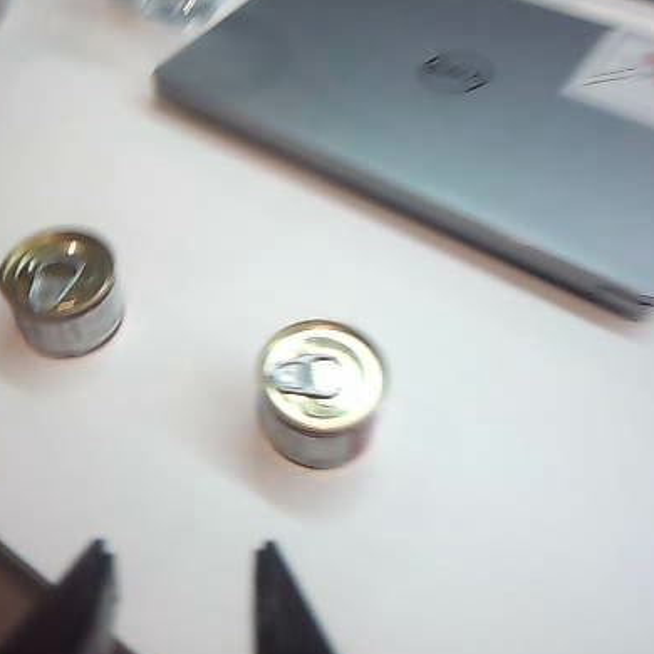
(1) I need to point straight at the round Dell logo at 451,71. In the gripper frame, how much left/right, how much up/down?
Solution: Go 12.4 cm to the right and 6.3 cm down.
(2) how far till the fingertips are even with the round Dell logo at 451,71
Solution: 42.5 cm from the fingertips.
